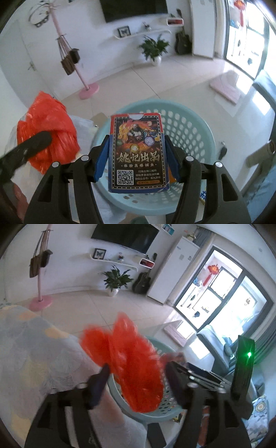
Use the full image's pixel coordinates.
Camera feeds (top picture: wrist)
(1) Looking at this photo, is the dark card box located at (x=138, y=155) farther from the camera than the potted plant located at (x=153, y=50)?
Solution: nope
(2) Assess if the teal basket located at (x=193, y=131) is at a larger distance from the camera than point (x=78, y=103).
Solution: nope
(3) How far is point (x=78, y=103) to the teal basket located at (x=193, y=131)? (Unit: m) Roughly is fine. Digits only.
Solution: 1.6
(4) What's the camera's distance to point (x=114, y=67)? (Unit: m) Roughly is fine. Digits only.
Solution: 1.7
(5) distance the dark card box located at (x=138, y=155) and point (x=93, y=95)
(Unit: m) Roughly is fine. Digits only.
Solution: 1.5
